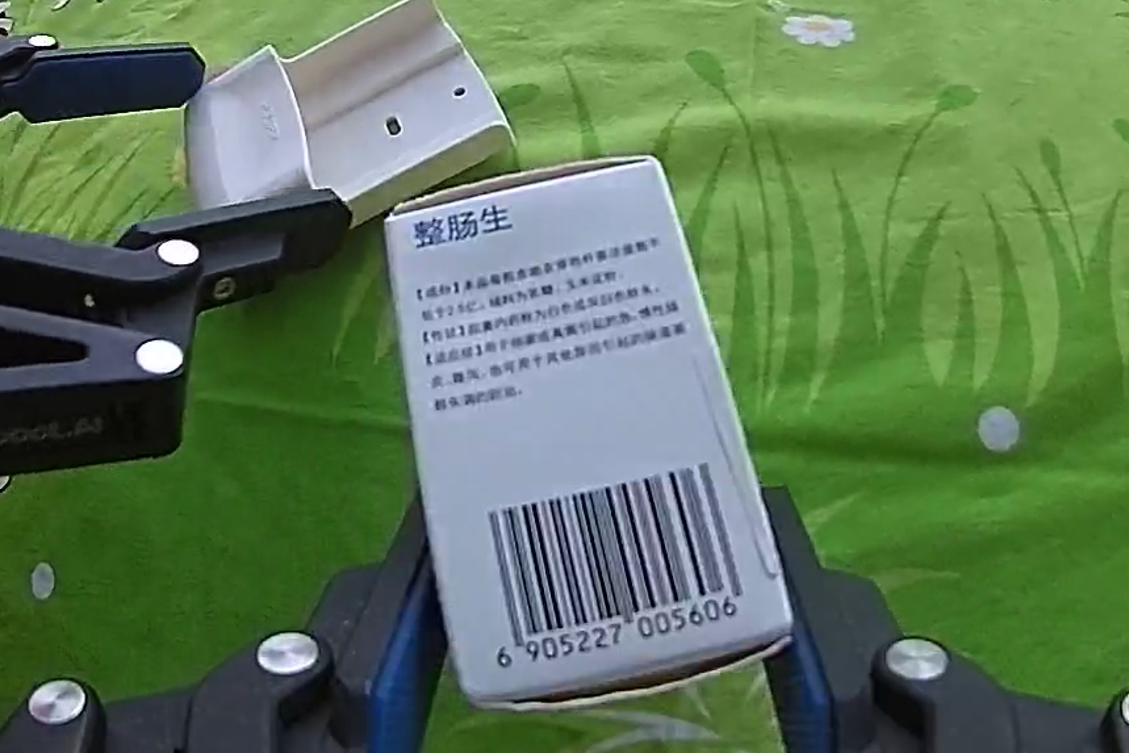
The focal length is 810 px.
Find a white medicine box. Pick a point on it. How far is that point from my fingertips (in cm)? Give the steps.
Where the fingertips would meet: at (614, 513), depth ≈ 12.9 cm
White medicine box: at (569, 343), depth ≈ 10.1 cm
Forward = object depth - fingertip depth = 10.1 - 12.9 = -2.8 cm
Right of the fingertips ≈ -0.6 cm
Down from the fingertips ≈ -3.0 cm
Straight-line distance = sqrt(forward^2 + right^2 + down^2) = sqrt((-2.8)^2 + (-0.6)^2 + (-3.0)^2) = 4.1 cm
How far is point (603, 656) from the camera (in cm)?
8.4
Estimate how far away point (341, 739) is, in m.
0.070
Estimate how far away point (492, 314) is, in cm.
10.3
